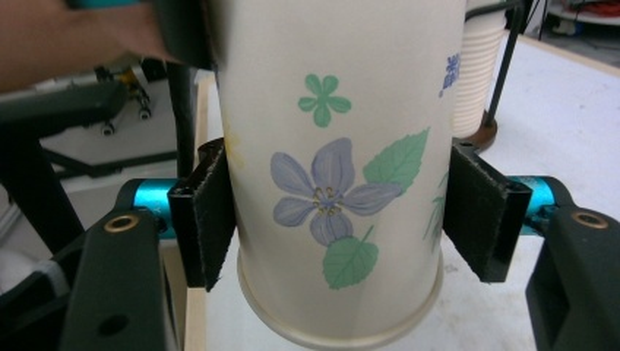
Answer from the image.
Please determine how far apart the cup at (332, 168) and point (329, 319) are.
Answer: 4.6 centimetres
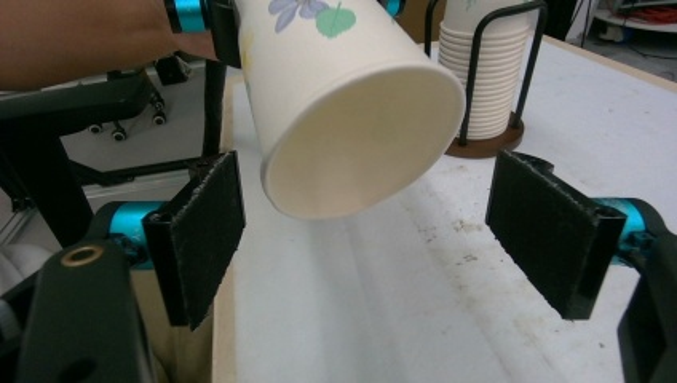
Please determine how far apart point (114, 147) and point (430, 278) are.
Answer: 203.9 centimetres
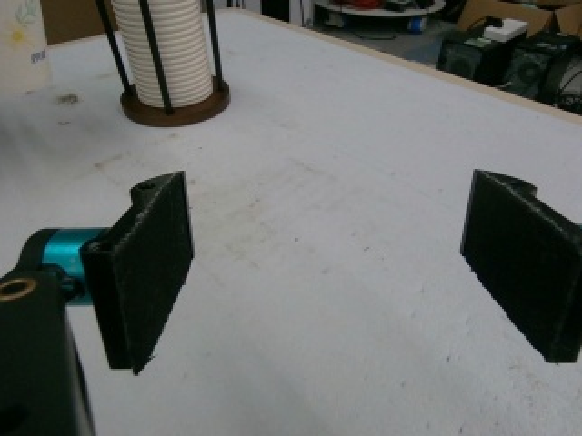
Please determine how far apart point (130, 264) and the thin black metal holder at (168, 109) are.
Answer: 31.6 centimetres
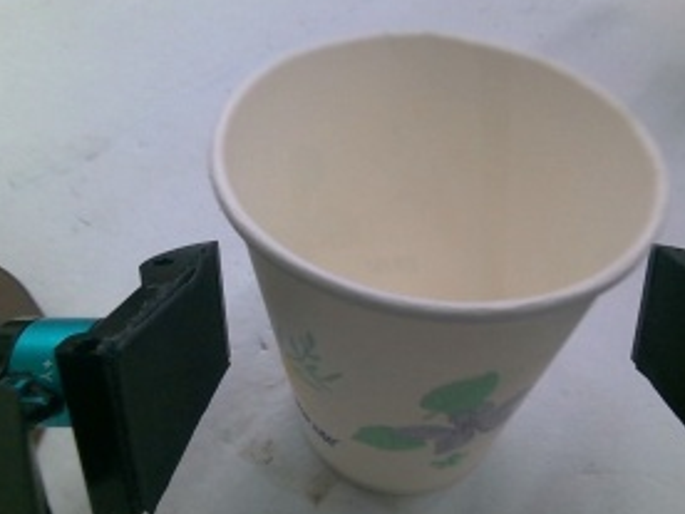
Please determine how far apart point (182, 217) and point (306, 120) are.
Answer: 11.0 centimetres
